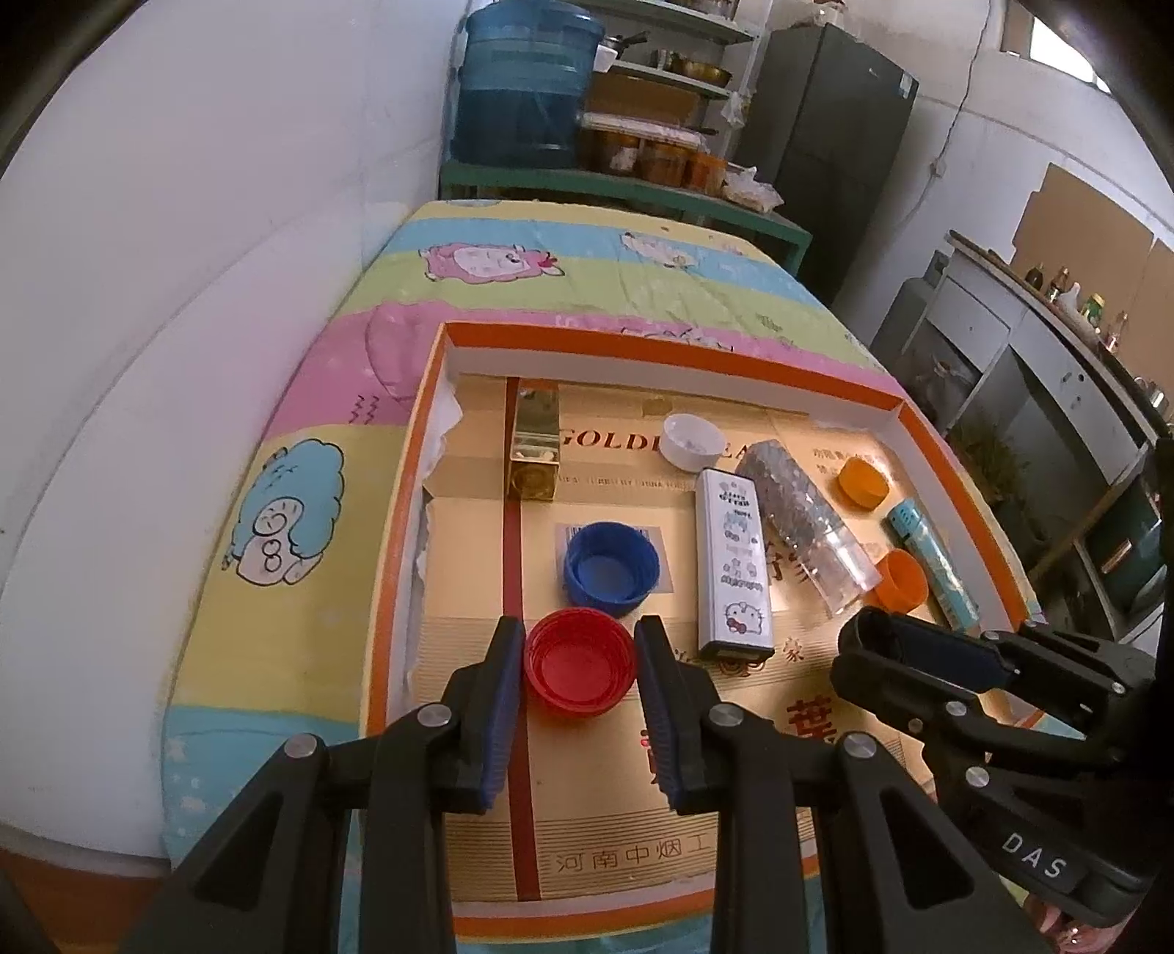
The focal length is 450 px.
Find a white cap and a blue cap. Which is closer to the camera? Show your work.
White cap: at (690, 442), depth ≈ 19.5 cm
Blue cap: at (613, 564), depth ≈ 14.9 cm
Comparison: 14.9 < 19.5
Closer: blue cap
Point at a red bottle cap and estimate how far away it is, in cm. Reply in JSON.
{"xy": [580, 657], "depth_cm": 12.2}
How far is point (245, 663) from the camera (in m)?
0.112
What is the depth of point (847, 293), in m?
1.806
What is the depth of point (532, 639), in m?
0.118
